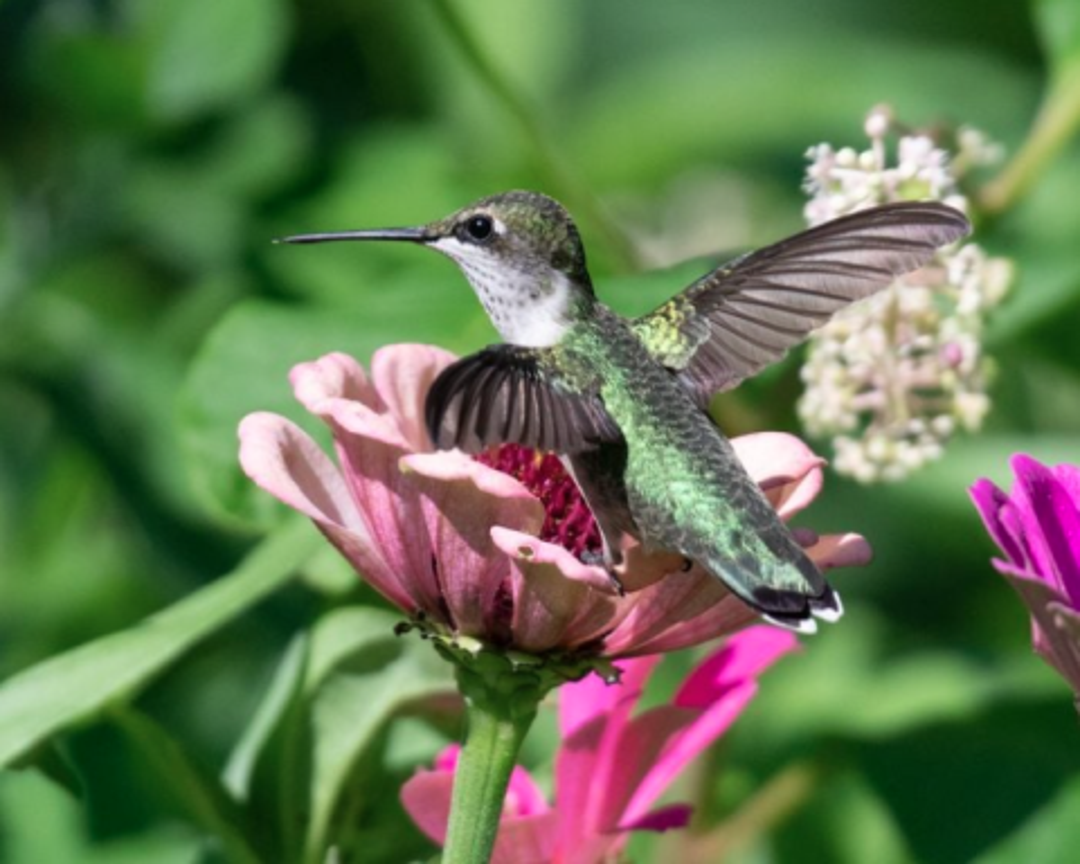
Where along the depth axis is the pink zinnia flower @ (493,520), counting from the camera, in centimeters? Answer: It's about 36.5 centimeters away.
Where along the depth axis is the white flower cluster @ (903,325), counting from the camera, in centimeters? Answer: It's about 43.6 centimeters away.
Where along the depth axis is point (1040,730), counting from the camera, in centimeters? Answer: It's about 52.7 centimeters away.
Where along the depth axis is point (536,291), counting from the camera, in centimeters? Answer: It's about 40.6 centimeters away.
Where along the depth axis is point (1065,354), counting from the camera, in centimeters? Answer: It's about 57.4 centimeters away.
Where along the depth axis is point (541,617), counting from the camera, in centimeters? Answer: It's about 36.8 centimeters away.
